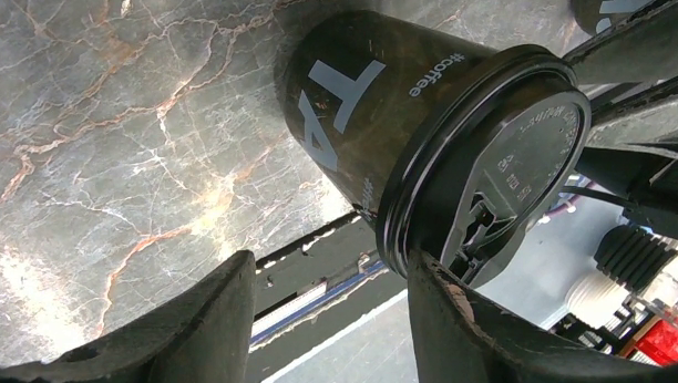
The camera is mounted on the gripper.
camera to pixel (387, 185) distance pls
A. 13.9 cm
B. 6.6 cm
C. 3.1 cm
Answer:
A
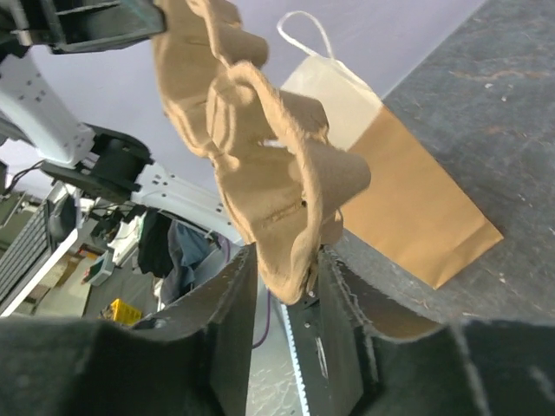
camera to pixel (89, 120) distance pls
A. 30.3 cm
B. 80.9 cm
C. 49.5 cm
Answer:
B
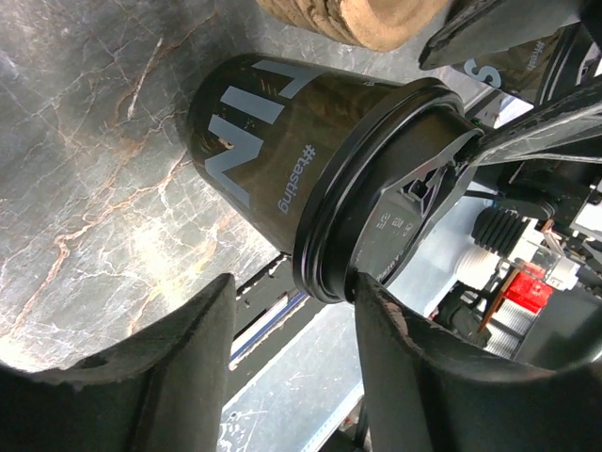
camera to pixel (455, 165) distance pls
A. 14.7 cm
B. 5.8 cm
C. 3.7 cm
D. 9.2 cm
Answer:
A
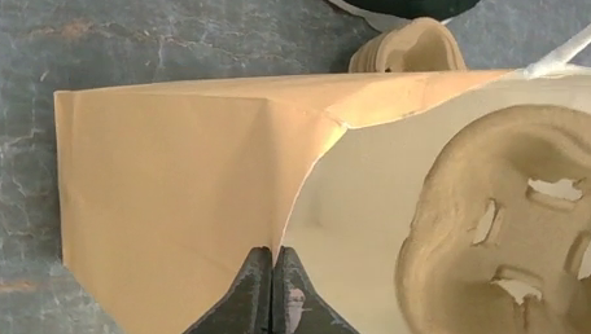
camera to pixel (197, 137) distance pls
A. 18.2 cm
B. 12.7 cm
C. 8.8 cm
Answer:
A
